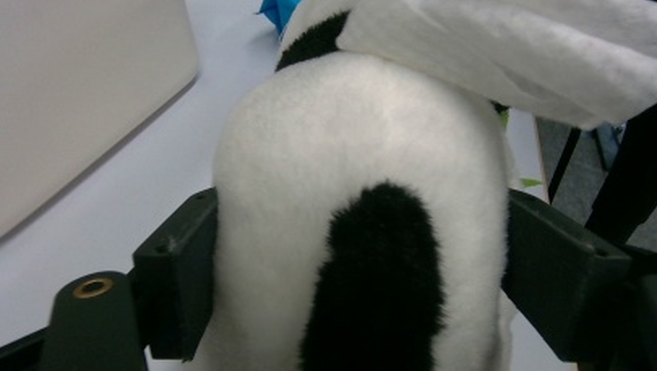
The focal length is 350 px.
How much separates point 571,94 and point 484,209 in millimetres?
36

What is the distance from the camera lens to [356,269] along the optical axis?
7.4 centimetres

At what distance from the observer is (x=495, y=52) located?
0.085 metres

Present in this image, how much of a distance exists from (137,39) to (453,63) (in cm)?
26.1

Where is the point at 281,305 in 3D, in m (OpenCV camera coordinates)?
(-0.011, 0.027, 0.079)

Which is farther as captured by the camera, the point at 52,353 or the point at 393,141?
the point at 393,141

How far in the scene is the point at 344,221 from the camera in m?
0.074

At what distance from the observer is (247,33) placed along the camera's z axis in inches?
15.55

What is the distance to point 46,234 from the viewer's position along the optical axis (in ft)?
0.756

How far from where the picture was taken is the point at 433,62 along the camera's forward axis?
0.074m

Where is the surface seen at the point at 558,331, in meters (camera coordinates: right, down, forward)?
(0.048, 0.030, 0.073)

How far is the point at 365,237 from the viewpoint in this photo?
73 millimetres

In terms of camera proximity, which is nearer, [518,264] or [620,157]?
[518,264]

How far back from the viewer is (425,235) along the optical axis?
0.072 m

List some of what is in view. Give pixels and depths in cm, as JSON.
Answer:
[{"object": "white wipe", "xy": [510, 44], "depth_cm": 8.2}]

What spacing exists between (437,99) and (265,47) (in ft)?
1.114
